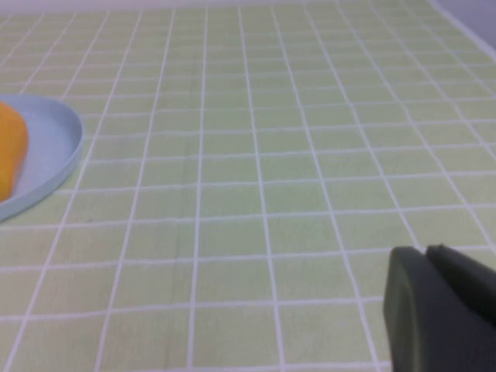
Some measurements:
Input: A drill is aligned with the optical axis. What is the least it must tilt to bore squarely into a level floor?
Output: approx. 51°
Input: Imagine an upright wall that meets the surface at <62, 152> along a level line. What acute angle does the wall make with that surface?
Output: approx. 86°
